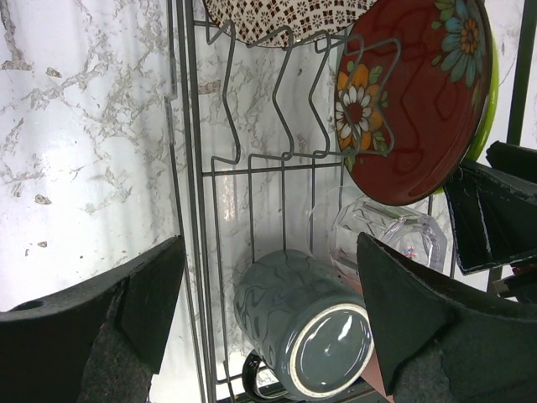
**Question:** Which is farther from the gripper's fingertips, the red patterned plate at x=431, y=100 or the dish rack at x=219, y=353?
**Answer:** The dish rack.

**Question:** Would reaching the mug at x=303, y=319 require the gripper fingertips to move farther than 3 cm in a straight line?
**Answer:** Yes.

